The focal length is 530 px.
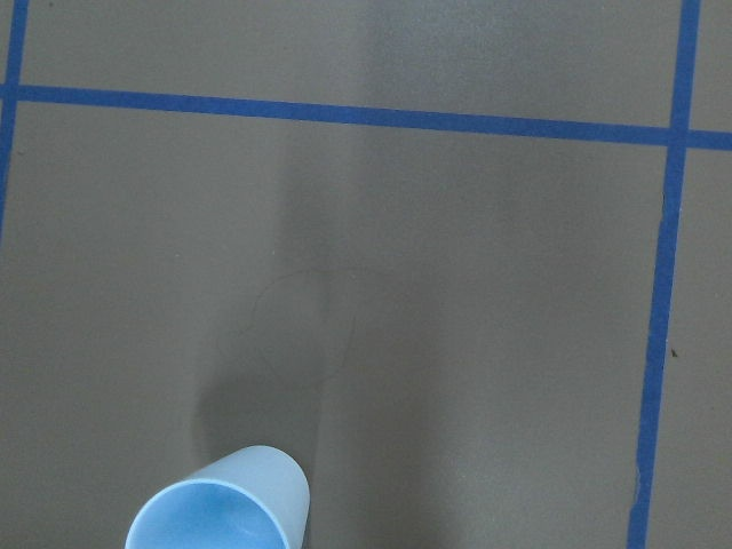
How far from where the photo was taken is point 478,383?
29.9cm

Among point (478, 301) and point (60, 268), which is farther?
point (60, 268)

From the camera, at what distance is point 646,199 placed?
0.291 meters

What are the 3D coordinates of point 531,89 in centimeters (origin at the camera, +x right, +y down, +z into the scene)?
(9.3, -10.3, 29.7)

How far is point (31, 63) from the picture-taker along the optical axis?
0.328 metres

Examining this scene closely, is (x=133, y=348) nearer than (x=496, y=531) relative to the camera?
No

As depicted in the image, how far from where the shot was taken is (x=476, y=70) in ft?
0.986

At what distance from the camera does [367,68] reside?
0.307 m

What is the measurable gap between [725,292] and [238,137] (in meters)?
0.288

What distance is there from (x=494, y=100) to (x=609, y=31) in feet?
0.238

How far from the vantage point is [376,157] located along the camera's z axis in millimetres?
306

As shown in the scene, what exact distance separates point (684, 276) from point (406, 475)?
19.0cm

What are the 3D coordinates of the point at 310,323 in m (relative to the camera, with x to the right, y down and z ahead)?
(-0.033, 0.030, 0.309)

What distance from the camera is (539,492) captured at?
0.296 m

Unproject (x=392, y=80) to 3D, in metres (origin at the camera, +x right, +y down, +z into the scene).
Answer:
(0.015, -0.111, 0.305)

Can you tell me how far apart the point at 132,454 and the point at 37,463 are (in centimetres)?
6.3

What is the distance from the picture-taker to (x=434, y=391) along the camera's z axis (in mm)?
302

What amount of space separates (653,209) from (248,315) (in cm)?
23.7

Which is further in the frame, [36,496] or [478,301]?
[36,496]

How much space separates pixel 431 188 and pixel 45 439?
28.2 centimetres

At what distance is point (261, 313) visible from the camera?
0.312 meters
